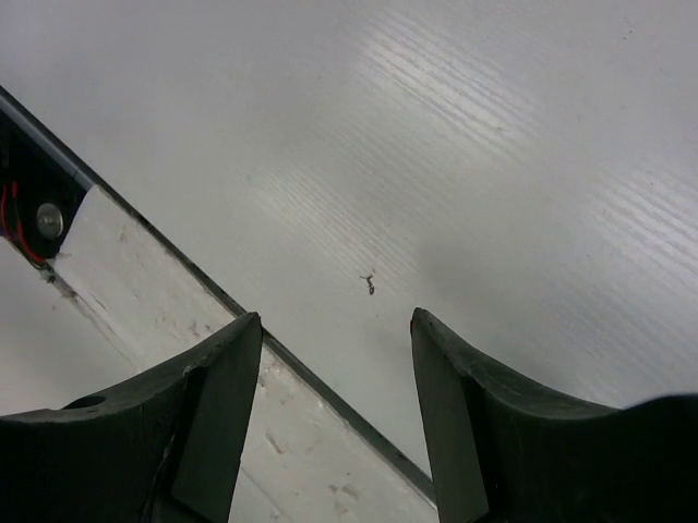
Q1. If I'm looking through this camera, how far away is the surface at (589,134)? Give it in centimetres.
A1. 20.9 centimetres.

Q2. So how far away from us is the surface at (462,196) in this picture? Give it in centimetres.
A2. 23.4 centimetres.

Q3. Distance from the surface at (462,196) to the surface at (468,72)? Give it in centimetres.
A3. 6.5 centimetres.

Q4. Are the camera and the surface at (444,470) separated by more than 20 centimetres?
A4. No.

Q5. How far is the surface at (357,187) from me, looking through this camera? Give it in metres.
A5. 0.255 metres.

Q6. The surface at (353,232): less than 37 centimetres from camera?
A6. Yes.

